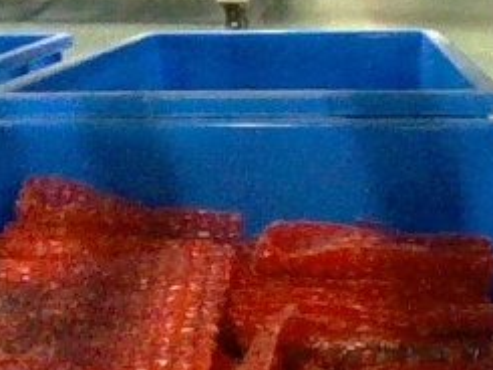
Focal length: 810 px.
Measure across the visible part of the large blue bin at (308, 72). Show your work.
Physical size: about 35.0 cm
Opposite edges: (33, 74), (483, 72)
Apparent size = sqrt((483 - 33)^2 + (74 - 72)^2) = 450 px
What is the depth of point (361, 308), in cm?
41.9
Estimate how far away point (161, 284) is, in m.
0.42
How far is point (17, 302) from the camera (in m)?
0.42
